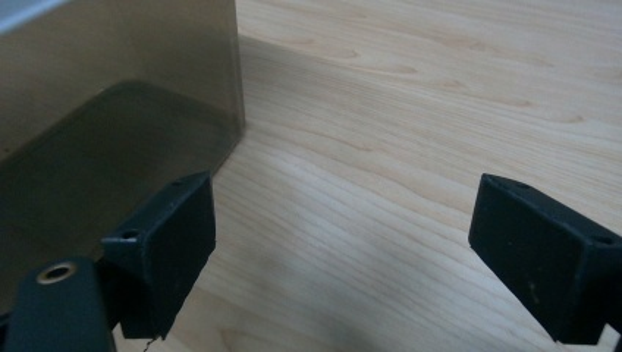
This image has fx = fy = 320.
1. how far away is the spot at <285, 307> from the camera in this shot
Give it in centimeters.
14.6cm
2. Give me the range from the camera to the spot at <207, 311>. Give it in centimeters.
14.5cm
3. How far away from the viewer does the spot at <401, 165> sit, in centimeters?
19.5cm
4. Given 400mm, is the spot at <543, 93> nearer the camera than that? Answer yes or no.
yes
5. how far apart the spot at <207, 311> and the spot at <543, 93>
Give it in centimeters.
26.7cm
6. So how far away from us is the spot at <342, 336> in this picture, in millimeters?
139mm
